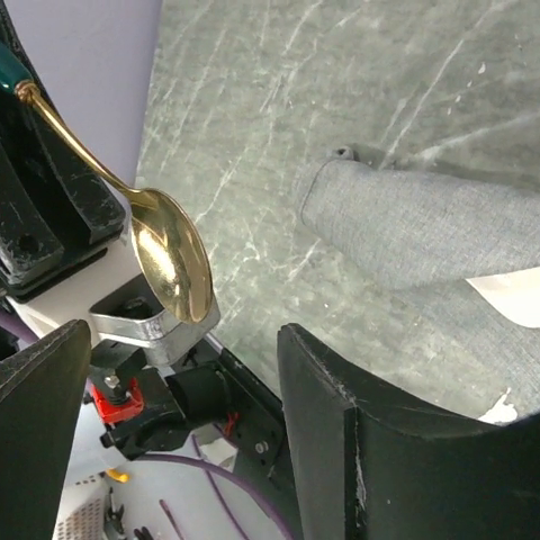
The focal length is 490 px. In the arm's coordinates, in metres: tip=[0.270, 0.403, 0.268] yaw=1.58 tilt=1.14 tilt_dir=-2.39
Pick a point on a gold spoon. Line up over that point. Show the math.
Gold spoon: pixel (165, 241)
Where the gripper would land: (514, 272)
Error right in the picture ≈ -0.007 m
Error up in the picture ≈ 0.027 m
Picture right, in the arm's axes = (cos(yaw), sin(yaw)) = (cos(1.58), sin(1.58)) = (-0.009, 1.000)
Picture up, in the arm's axes = (-sin(yaw), cos(yaw)) = (-1.000, -0.009)
Move = error right × picture right + error up × picture up = -0.007 × (-0.009, 1.000) + 0.027 × (-1.000, -0.009) = (-0.027, -0.007) m
Goal = tip + move = (0.270, 0.403) + (-0.027, -0.007) = (0.243, 0.396) m
Distance to move = √((-0.027)² + (-0.007)²) = 0.028 m
Lined up to begin with (within 0.02 m)? 0.028 ≥ 0.02, so no
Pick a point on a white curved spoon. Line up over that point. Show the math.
White curved spoon: pixel (521, 293)
Where the gripper would land: (514, 272)
Error right in the picture ≈ 0.001 m
Error up in the picture ≈ -0.012 m
Picture right, in the arm's axes = (cos(yaw), sin(yaw)) = (cos(1.58), sin(1.58)) = (-0.009, 1.000)
Picture up, in the arm's axes = (-sin(yaw), cos(yaw)) = (-1.000, -0.009)
Move = error right × picture right + error up × picture up = 0.001 × (-0.009, 1.000) + (-0.012) × (-1.000, -0.009) = (0.012, 0.001) m
Goal = tip + move = (0.270, 0.403) + (0.012, 0.001) = (0.282, 0.404) m
Distance to move = √(0.012² + 0.001²) = 0.012 m
Lined up to begin with (within 0.02 m)? 0.012 < 0.02, so yes
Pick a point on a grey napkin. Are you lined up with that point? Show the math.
Grey napkin: pixel (431, 230)
Where the gripper would land: (514, 272)
Error right in the picture ≈ -0.052 m
Error up in the picture ≈ 0.020 m
Picture right, in the arm's axes = (cos(yaw), sin(yaw)) = (cos(1.58), sin(1.58)) = (-0.009, 1.000)
Picture up, in the arm's axes = (-sin(yaw), cos(yaw)) = (-1.000, -0.009)
Move = error right × picture right + error up × picture up = -0.052 × (-0.009, 1.000) + 0.020 × (-1.000, -0.009) = (-0.020, -0.052) m
Goal = tip + move = (0.270, 0.403) + (-0.020, -0.052) = (0.250, 0.351) m
Distance to move = √((-0.020)² + (-0.052)²) = 0.056 m
Lined up (within 0.02 m)? 0.056 ≥ 0.02, so no
